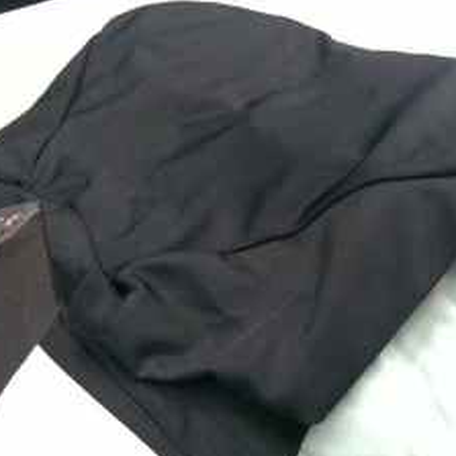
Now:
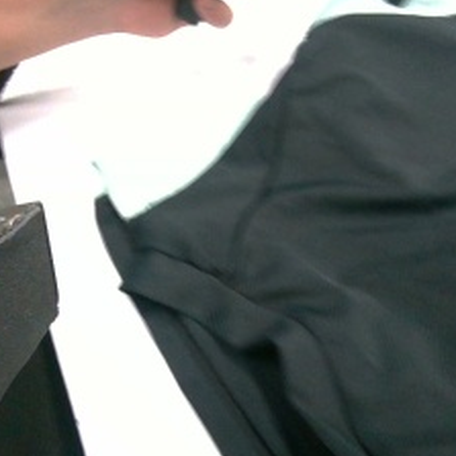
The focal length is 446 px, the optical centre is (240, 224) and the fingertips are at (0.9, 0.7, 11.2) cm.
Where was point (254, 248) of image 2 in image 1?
[51, 161]
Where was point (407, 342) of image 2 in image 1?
[153, 211]
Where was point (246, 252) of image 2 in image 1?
[44, 165]
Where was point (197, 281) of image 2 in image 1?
[2, 191]
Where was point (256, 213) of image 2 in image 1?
[54, 135]
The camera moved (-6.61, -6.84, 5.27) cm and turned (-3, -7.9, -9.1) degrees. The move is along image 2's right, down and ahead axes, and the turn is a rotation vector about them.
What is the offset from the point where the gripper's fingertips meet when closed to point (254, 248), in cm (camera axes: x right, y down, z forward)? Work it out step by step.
Same point in image 1: (51, 161)
Lens distortion: small
Without the rotation = (51, 161) rotated by (3, 7.9, 9.1) degrees = (132, 117)
Shift in y = 117 − 248 = -131 px
Pixels from centre = 117 − 224 = -107 px
Depth = (focal length × move down − pixels from centre × move ahead) ÷ shift = (446 × (-6.84) − (-107) × 5.27) ÷ (-131) = (-3050.64 − (-563.89)) ÷ (-131) = -2486.75 ÷ (-131) = 19.0 cm
Right of the camera = (x − centre x) × depth ÷ focal length = (254 − 240) × 19.0 ÷ 446 = 0.6 cm
Down from the camera = (y − centre y) × depth ÷ focal length = (248 − 224) × 19.0 ÷ 446 = 1.0 cm
Offset = (right, down, depth) − fingertips = (0.6, 1.0, 19.0) − (0.9, 0.7, 11.2) = (-0.3, 0.3, 7.8) cm
Between the fingers? no
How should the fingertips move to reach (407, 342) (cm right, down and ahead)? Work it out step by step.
Same point in image 1: (153, 211)
Lens distortion: small
Without the rotation = (153, 211) rotated by (3, 7.9, 9.1) degrees = (220, 179)
Shift in x = 220 − 407 = -187 px
Pixels from centre = 220 − 240 = -20 px
Depth = (focal length × move right − pixels from centre × move ahead) ÷ shift = (446 × (-6.61) − (-20) × 5.27) ÷ (-187) = (-2948.06 − (-105.4)) ÷ (-187) = -2842.66 ÷ (-187) = 15.2 cm
Right of the camera = (x − centre x) × depth ÷ focal length = (407 − 240) × 15.2 ÷ 446 = 5.7 cm
Down from the camera = (y − centre y) × depth ÷ focal length = (342 − 224) × 15.2 ÷ 446 = 4.0 cm
Offset = (right, down, depth) − fingertips = (5.7, 4.0, 15.2) − (0.9, 0.7, 11.2) = (4.8, 3.3, 4.0) cm
Between the fingers? no
